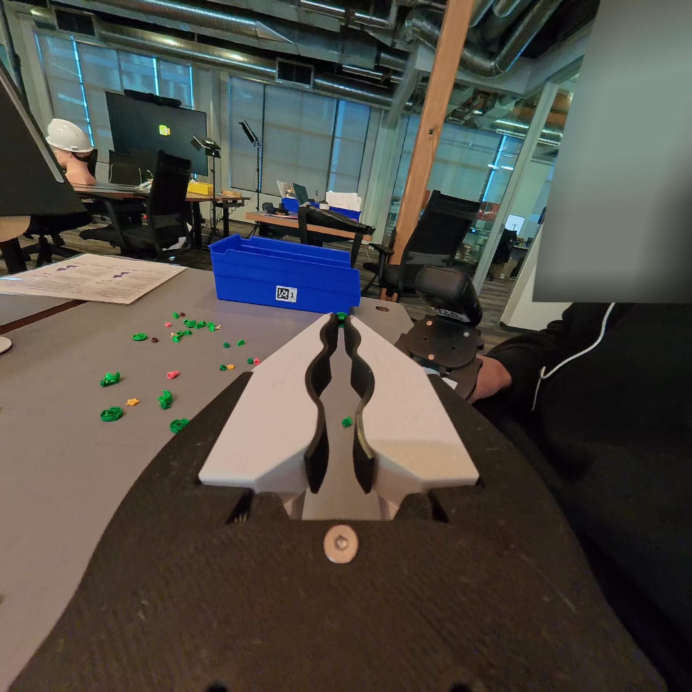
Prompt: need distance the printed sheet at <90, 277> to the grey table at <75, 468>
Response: About 50.1 cm.

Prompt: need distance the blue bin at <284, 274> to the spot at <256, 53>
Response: About 642.2 cm.

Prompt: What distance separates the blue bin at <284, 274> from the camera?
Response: About 55.4 cm.

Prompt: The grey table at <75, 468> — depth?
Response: About 22.0 cm.

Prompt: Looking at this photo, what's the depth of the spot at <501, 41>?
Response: About 306.0 cm.

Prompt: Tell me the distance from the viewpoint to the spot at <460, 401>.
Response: About 8.5 cm.

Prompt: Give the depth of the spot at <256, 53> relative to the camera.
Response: About 476.2 cm.

